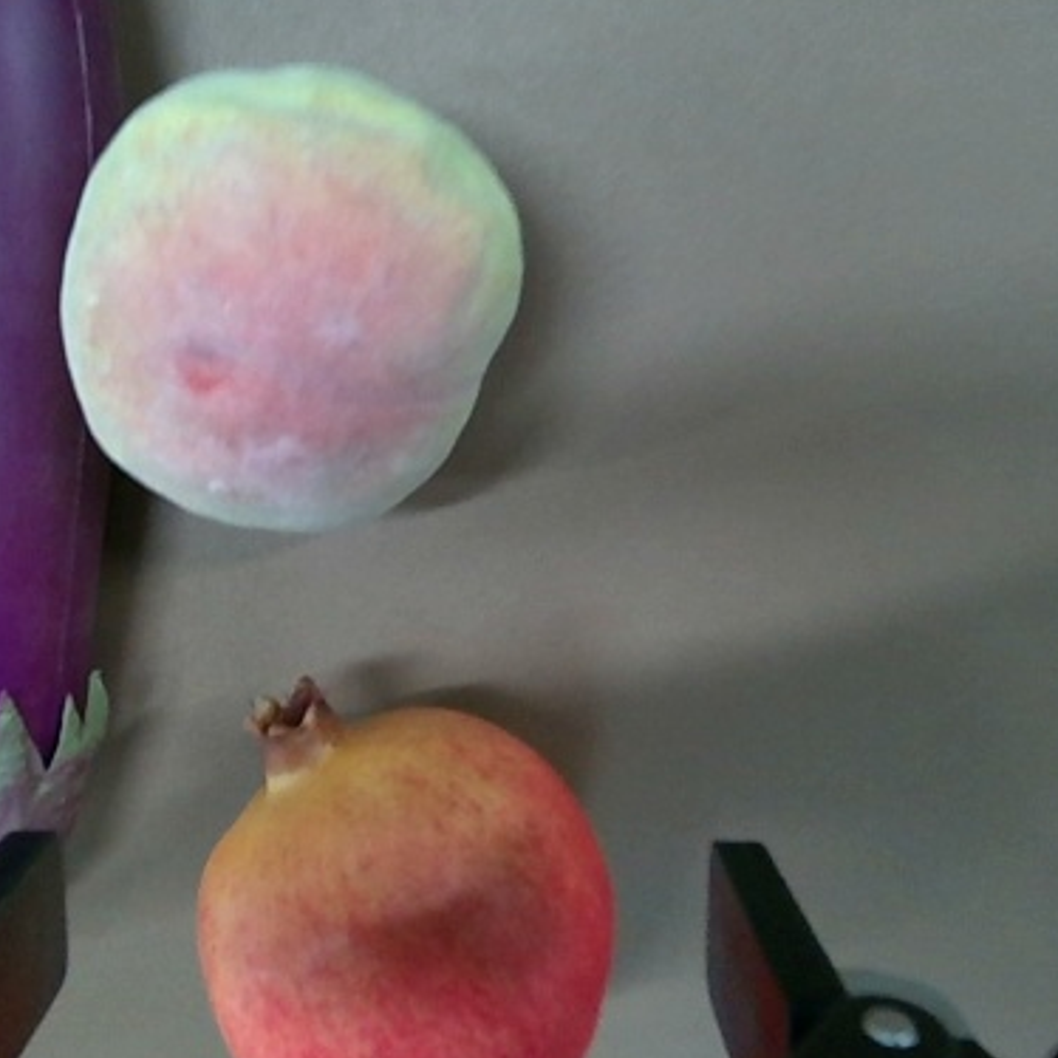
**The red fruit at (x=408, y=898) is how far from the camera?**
Around 17.5 cm

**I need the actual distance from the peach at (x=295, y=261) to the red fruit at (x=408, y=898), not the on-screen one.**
Around 10.2 cm

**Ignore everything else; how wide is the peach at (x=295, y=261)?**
Around 6.7 cm

